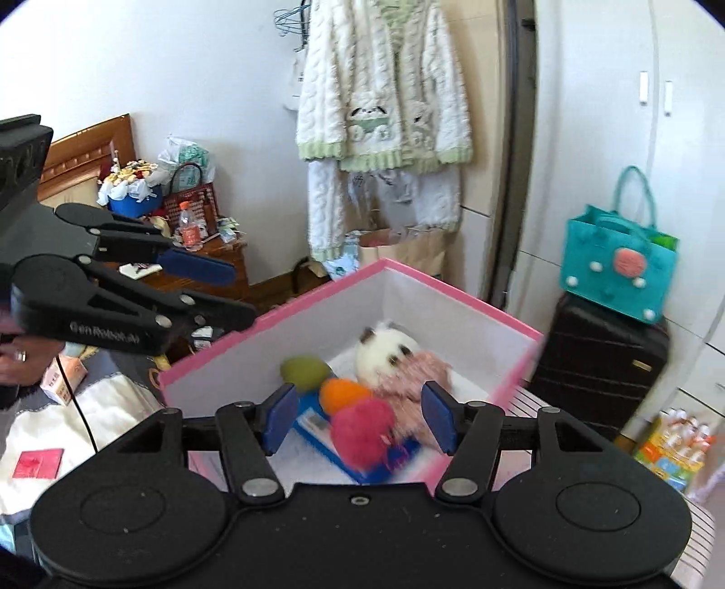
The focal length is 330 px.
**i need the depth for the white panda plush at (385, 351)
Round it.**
13 in from the camera.

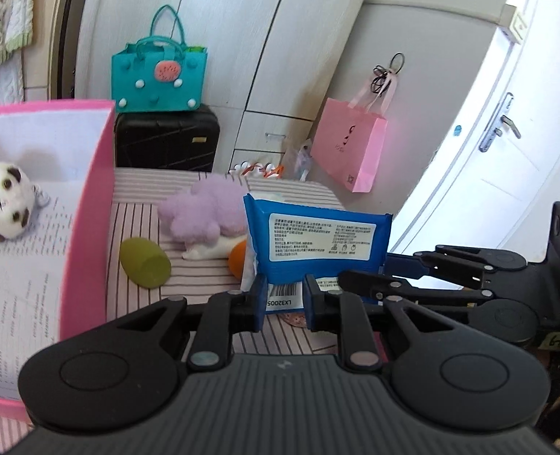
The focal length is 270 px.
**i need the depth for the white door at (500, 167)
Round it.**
28 in from the camera.

